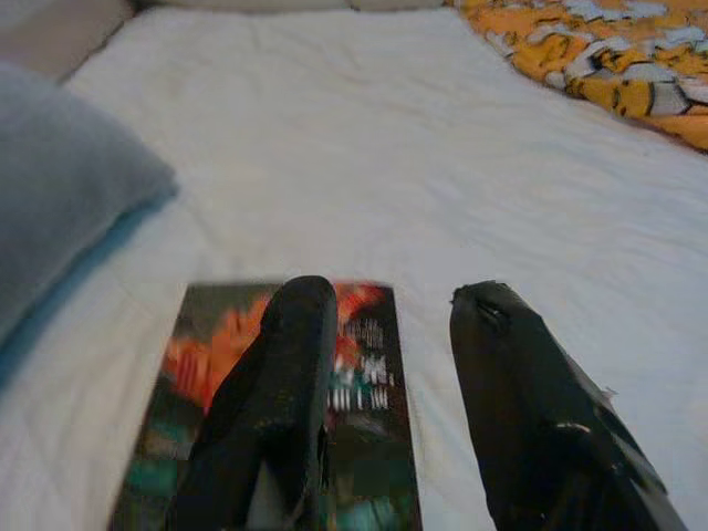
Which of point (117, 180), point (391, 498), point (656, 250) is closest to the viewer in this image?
point (391, 498)

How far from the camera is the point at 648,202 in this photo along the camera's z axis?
1.471 ft

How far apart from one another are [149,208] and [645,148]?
1.808 feet

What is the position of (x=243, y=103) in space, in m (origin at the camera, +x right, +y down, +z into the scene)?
(-0.151, -0.222, 0.585)

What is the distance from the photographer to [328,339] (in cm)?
7.8

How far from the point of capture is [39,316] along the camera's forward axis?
30.0 cm

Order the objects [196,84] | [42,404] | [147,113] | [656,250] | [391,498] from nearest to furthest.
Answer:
[391,498] < [42,404] < [656,250] < [147,113] < [196,84]

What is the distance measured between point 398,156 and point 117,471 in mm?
389

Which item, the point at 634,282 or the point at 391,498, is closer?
the point at 391,498

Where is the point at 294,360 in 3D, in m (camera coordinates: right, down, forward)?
(-0.010, 0.013, 0.067)

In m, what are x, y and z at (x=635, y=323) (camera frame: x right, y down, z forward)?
(0.202, 0.036, 0.330)

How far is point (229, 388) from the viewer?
0.07m

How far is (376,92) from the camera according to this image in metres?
0.63

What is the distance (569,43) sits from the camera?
68.9 cm

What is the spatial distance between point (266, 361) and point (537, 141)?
1.804 ft

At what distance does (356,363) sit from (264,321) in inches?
8.00

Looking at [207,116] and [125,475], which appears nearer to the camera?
[125,475]

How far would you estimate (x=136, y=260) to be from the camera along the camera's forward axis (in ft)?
1.15

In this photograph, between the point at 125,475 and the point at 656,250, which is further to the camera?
the point at 656,250

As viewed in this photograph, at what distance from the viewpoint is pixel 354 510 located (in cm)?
22.2

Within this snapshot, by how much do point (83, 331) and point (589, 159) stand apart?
0.52m

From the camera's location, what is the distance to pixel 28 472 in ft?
0.76

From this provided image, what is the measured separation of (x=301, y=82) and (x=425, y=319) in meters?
0.47
